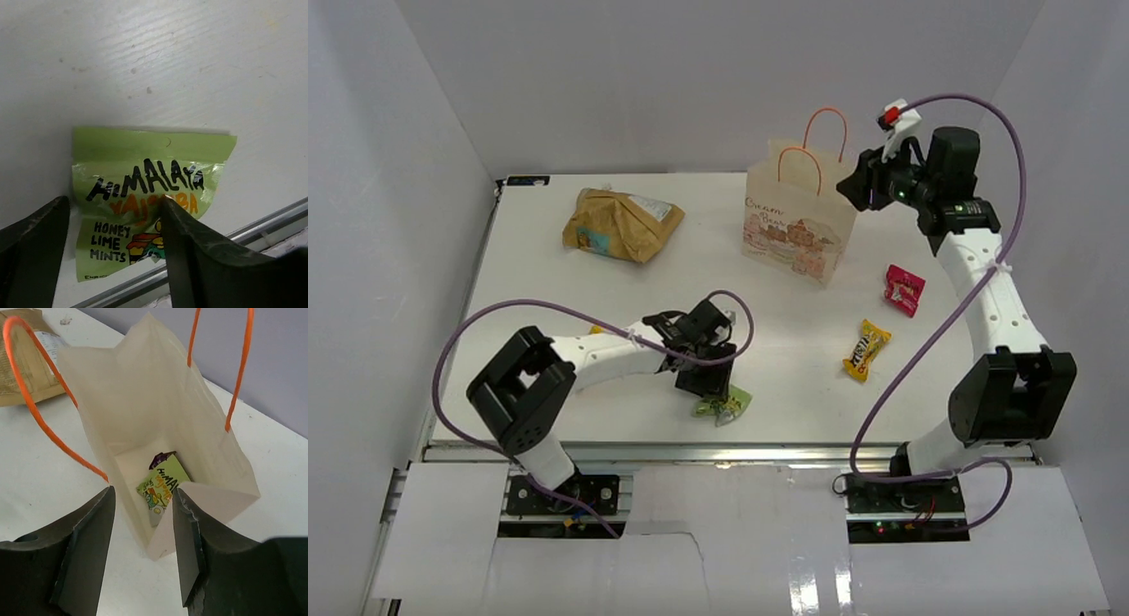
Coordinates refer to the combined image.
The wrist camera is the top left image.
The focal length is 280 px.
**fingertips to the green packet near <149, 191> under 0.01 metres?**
no

